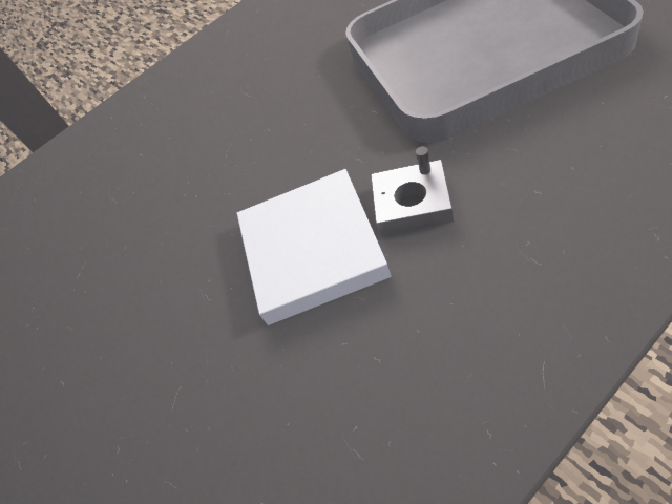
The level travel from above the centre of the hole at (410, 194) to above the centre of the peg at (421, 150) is 0.036 meters.
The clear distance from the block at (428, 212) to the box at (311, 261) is 0.007 meters.
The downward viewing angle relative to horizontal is 52 deg.
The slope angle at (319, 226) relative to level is 0 deg.
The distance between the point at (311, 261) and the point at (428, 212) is 0.132 meters.
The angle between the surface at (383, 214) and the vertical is 89 deg.
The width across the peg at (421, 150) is 0.013 meters.
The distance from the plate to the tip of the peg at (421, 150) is 0.030 meters.
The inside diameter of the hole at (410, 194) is 0.035 meters.
